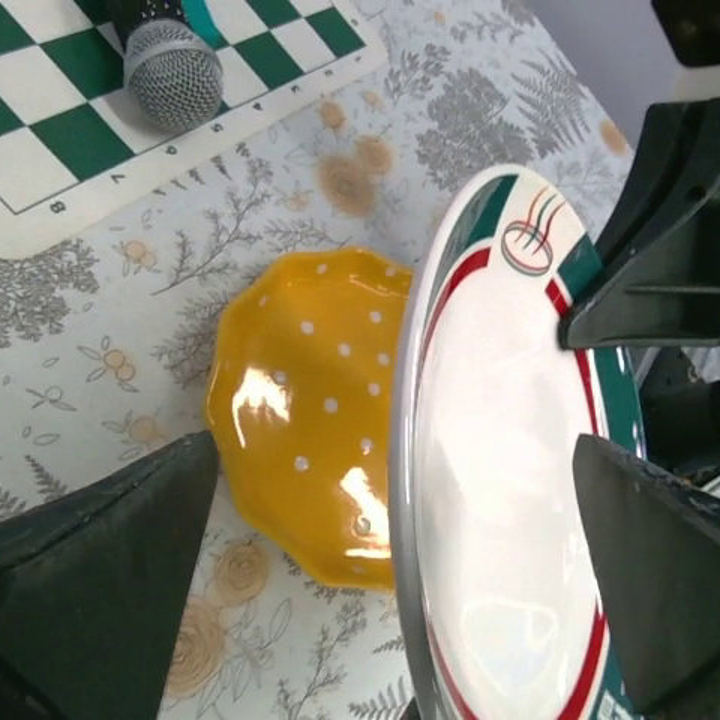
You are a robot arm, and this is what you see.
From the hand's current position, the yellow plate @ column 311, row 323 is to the left.
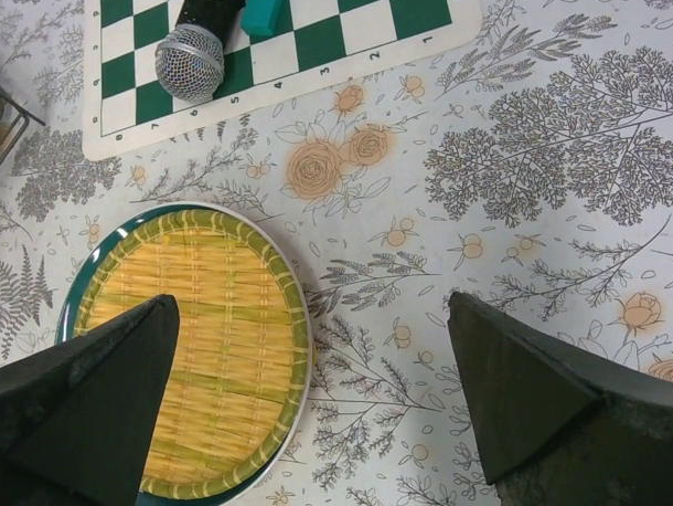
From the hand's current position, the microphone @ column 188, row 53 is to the left.
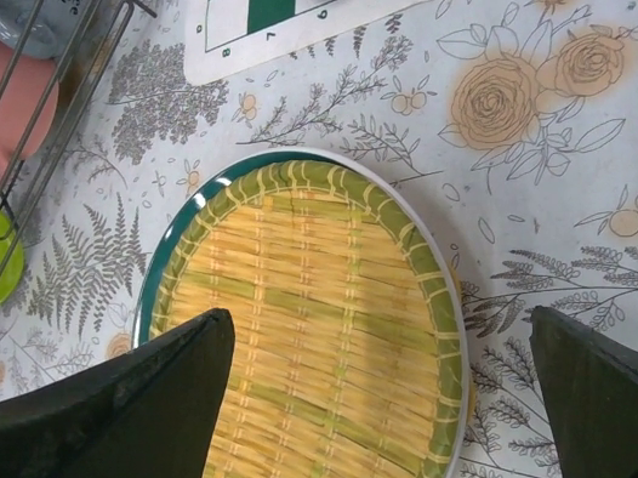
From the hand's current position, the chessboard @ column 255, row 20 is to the left.
